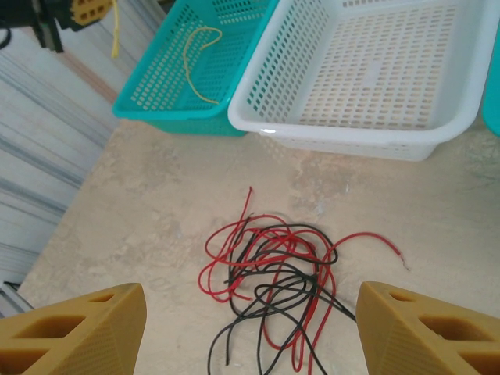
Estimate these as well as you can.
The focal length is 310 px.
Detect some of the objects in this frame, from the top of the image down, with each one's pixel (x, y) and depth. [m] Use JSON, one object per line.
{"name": "white plastic basket", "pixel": [389, 79], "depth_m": 0.427}
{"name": "teal plastic basket", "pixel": [158, 93], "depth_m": 0.603}
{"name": "teal plastic basket", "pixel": [491, 101], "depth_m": 0.251}
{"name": "red wire", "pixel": [283, 244], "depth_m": 0.384}
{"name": "black wire", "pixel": [291, 296], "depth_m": 0.356}

